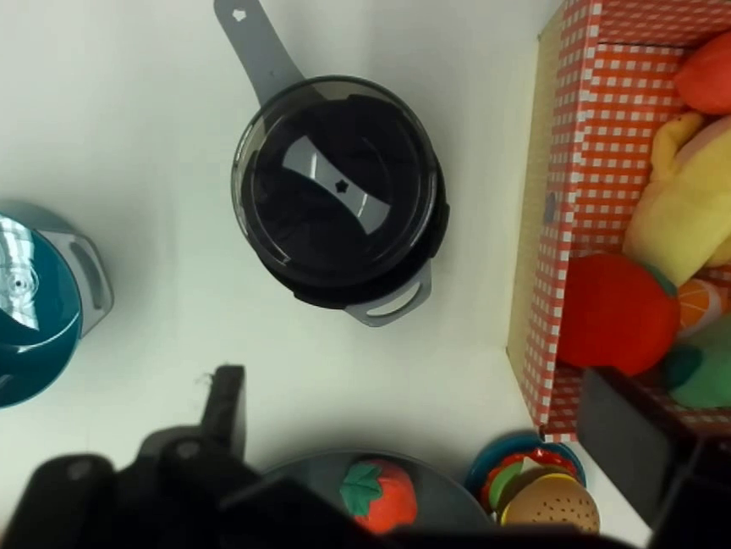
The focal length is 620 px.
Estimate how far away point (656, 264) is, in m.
0.408
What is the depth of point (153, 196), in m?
0.413
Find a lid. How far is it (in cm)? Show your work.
Position in the image: (334, 174)
Edge pixels: (288, 89), (380, 274)
Apparent span = √((380 − 288)² + (274 − 89)²) = 207 px
True span ≈ 11.1 cm
Distance = focal length × true span ÷ apparent span = 620 × 11.1 ÷ 207 = 33.2 cm
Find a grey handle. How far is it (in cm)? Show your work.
Position in the image: (357, 310)
Edge pixels: (359, 320), (431, 280)
Apparent span = √((431 − 359)² + (320 − 280)²) = 82 px
True span ≈ 4.8 cm
Distance = focal length × true span ÷ apparent span = 620 × 4.8 ÷ 82 = 36.3 cm
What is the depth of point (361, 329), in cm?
44.7
